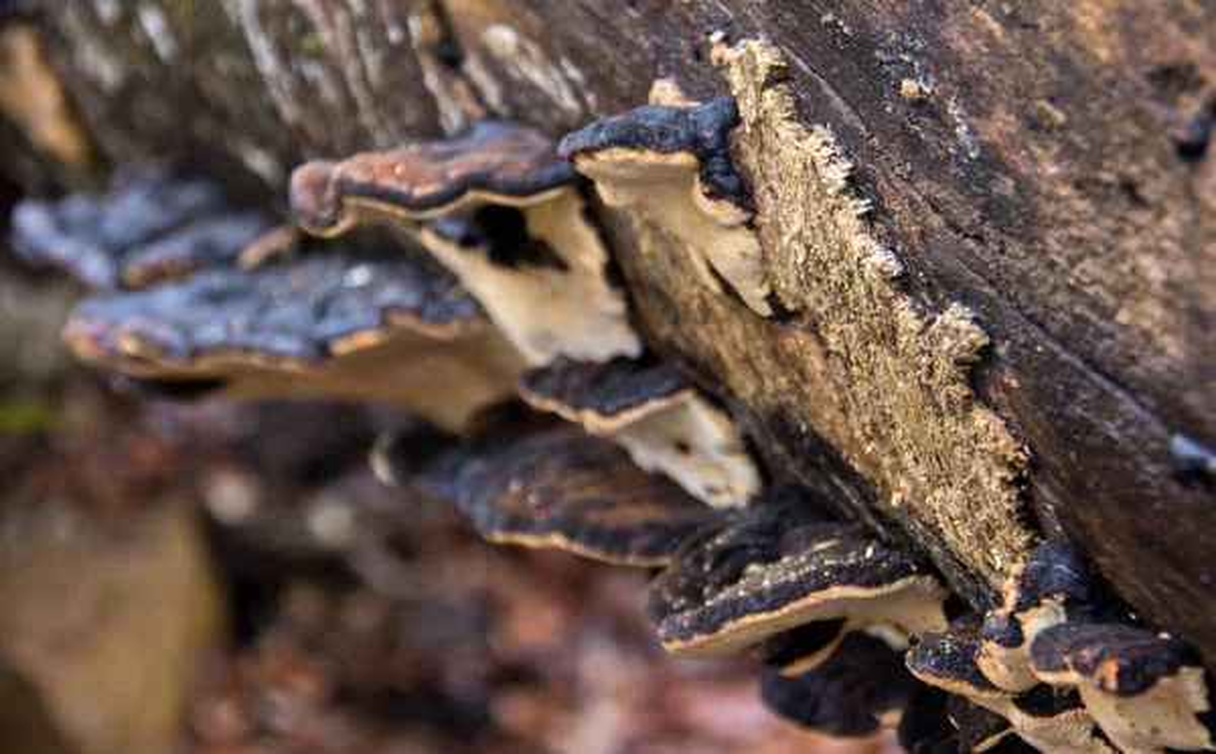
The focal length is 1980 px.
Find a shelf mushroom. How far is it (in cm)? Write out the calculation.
Position in the image: (307, 335)
Opposite edges: (67, 323), (513, 351)
Apparent size = sqrt((513 - 67)**2 + (351 - 323)**2) = 447 px
Actual size ~ 10.5 cm
Depth = focal length * actual size / apparent size = 1980 * 10.5 / 447 = 46.5 cm
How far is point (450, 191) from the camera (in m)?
0.367
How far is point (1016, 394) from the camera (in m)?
0.317
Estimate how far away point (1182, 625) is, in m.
0.306
